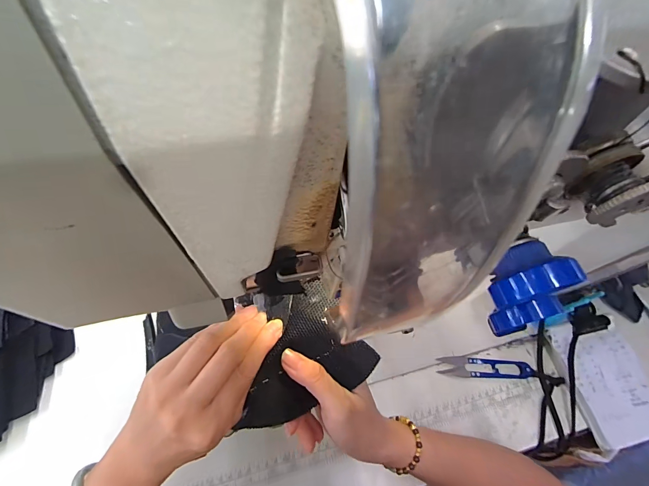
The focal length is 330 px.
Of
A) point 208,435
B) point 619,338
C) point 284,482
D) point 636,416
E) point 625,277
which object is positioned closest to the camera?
point 208,435

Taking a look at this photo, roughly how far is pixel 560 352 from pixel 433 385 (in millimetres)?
174

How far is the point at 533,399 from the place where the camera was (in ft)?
1.37

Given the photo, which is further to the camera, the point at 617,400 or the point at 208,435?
the point at 617,400

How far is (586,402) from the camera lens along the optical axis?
40.4cm

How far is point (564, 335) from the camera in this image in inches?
17.45

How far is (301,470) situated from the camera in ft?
1.21

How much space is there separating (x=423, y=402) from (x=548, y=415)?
6.04 inches

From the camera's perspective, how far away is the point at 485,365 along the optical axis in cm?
43.7

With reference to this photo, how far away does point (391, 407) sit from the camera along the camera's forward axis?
0.41 meters

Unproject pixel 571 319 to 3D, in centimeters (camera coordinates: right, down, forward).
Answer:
(34.8, 10.8, 46.4)

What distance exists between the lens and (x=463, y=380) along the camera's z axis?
0.43m

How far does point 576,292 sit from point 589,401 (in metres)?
0.15

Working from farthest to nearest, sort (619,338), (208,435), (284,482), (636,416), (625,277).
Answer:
(625,277) > (619,338) > (636,416) > (284,482) > (208,435)

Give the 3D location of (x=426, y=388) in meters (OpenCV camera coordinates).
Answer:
(0.130, 0.186, 0.421)

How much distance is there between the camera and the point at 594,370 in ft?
1.40

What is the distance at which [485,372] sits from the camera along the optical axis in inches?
16.96

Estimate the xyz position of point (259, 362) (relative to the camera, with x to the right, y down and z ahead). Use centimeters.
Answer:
(-4.5, 8.3, 22.7)

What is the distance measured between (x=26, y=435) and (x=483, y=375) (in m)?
0.56

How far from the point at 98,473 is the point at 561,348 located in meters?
0.51

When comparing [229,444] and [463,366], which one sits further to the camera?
[463,366]

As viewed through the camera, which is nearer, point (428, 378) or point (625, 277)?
point (428, 378)

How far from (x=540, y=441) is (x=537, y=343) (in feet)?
0.40
